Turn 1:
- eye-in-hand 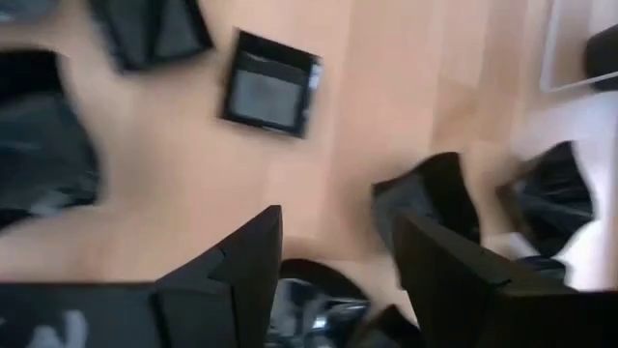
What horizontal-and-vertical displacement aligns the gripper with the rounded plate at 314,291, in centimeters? 0.7 centimetres left, 9.4 centimetres down
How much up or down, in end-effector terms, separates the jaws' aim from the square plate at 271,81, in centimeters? 3.9 centimetres up
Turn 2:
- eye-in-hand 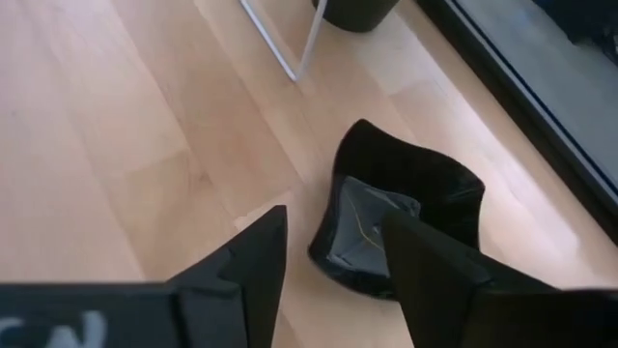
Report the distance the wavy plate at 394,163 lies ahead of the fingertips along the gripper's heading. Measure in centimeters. approx. 7.4 centimetres
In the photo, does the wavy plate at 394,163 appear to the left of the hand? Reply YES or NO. NO
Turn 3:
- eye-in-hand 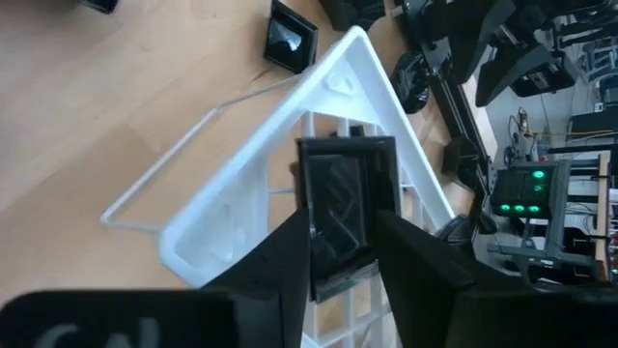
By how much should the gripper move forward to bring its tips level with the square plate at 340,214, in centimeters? approx. 1.8 centimetres
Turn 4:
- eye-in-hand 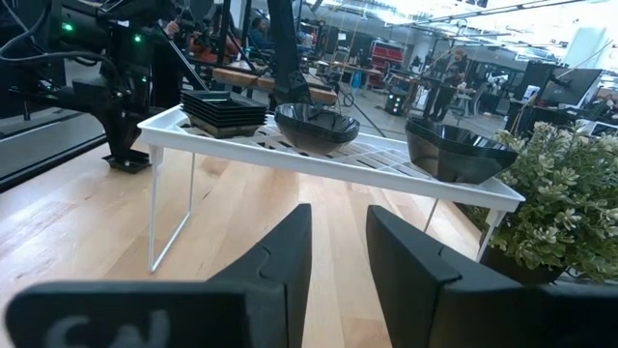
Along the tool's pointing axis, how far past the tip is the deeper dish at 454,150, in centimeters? approx. 17.9 centimetres
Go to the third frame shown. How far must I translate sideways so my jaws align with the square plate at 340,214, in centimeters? 0.2 centimetres right
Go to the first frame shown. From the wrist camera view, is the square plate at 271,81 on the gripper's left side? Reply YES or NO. YES
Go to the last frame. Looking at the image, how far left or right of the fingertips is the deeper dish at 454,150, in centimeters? 12.1 centimetres right
